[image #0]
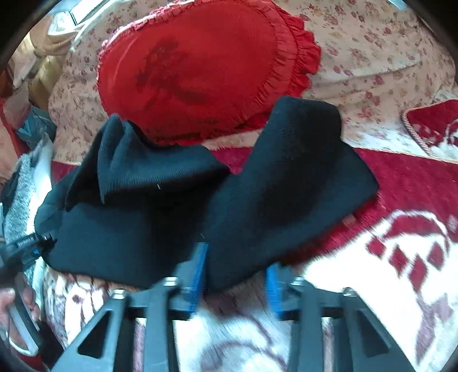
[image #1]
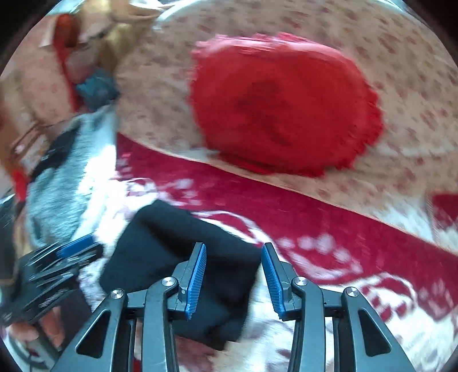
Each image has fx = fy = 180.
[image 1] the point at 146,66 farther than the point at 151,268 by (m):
0.296
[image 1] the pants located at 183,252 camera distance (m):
0.185
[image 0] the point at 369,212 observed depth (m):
0.113
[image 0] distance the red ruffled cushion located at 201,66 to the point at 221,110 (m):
0.079
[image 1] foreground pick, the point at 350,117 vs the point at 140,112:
point at 350,117
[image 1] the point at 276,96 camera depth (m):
0.258
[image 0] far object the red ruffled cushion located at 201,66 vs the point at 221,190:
red ruffled cushion located at 201,66
